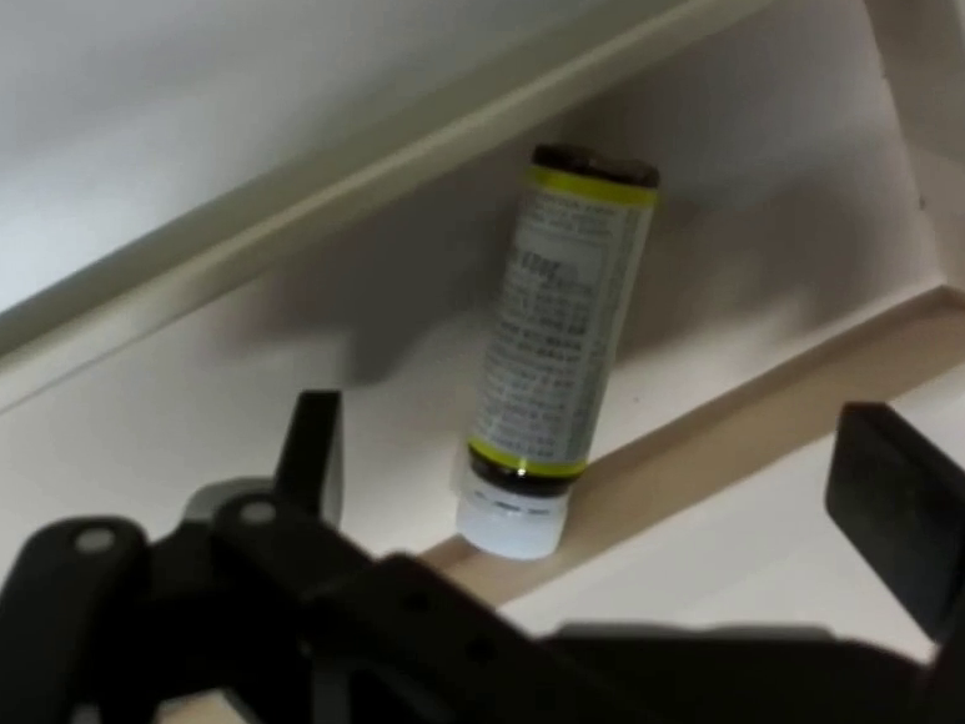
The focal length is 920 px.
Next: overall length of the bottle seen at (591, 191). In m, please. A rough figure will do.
Around 0.08m, longest side.
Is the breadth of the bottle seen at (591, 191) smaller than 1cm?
no
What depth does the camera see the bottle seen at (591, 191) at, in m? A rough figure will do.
Somewhere near 0.16m.
